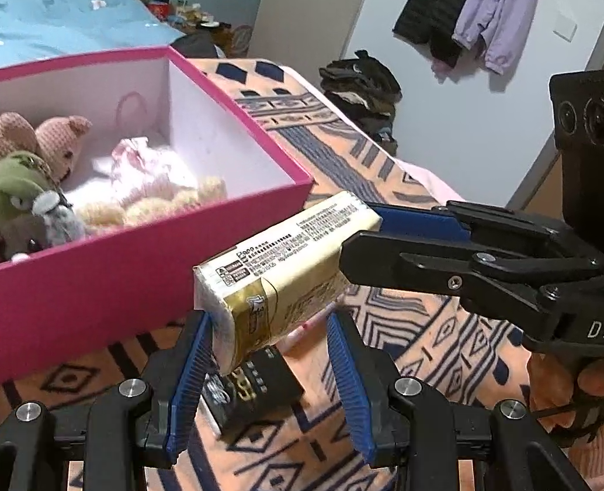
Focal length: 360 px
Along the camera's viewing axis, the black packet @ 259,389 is 20.8 centimetres out.
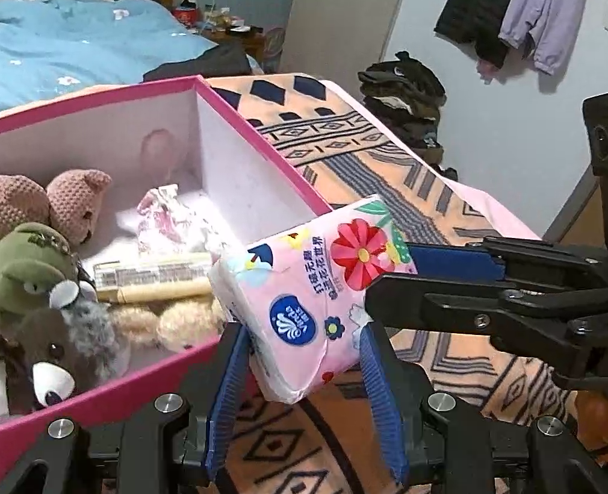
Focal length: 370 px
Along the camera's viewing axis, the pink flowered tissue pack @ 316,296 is 11.9 centimetres out.
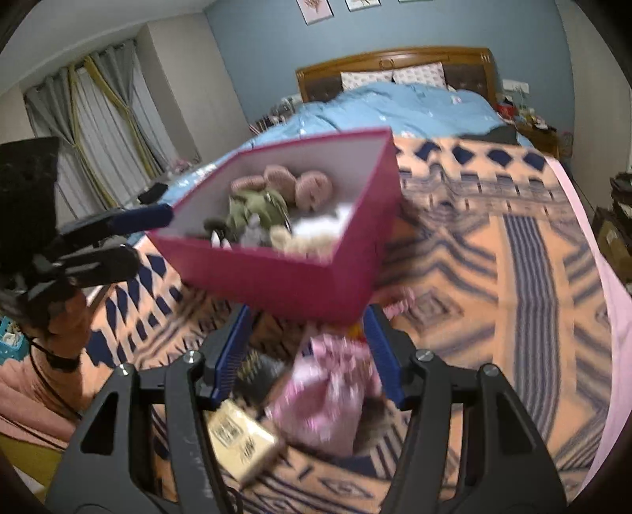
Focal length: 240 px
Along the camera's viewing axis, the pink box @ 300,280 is 17.0 centimetres out.
